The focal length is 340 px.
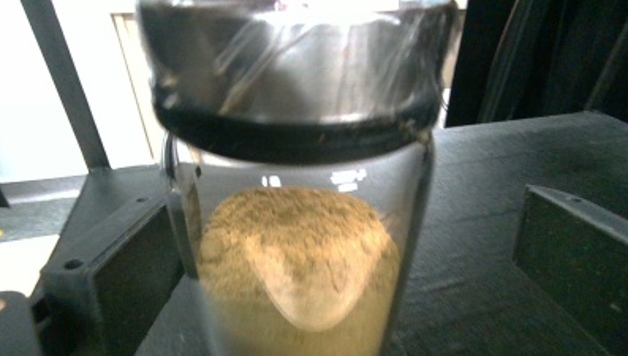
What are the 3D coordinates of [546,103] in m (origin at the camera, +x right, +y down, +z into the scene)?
(0.740, -0.237, 1.087)

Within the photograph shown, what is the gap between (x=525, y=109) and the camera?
1139 mm

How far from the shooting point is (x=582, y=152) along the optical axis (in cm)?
52.7

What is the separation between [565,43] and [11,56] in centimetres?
176.1

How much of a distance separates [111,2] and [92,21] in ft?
0.304

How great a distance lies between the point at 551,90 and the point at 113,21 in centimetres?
141.8

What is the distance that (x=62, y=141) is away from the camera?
1.352 metres

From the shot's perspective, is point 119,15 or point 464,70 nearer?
point 119,15

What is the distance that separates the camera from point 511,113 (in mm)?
1207

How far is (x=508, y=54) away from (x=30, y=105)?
5.505 ft

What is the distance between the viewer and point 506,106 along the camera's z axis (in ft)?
3.905

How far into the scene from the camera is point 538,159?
0.509 metres

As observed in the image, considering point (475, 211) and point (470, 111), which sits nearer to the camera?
point (475, 211)

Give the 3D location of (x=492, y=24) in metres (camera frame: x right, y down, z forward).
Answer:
(0.612, -0.526, 1.168)

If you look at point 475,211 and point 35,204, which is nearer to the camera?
point 475,211

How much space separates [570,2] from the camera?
96.4 cm

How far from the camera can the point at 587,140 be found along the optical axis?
0.566 meters
